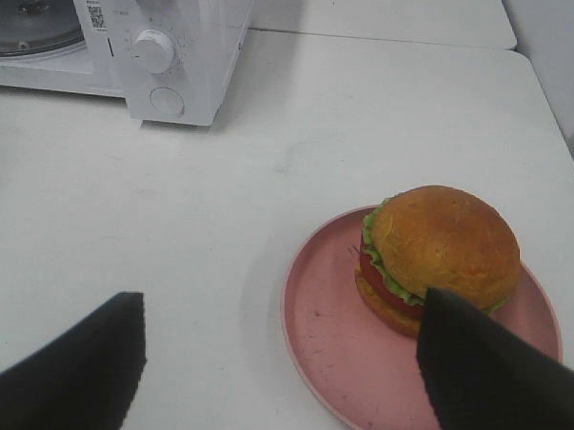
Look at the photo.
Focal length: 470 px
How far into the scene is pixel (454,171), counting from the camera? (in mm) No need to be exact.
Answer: roughly 514 mm
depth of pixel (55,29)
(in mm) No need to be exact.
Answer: roughly 562 mm
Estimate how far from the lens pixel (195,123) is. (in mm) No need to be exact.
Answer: roughly 522 mm
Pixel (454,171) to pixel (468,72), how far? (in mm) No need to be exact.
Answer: roughly 197 mm
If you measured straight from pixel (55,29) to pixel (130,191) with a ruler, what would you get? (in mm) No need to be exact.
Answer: roughly 243 mm
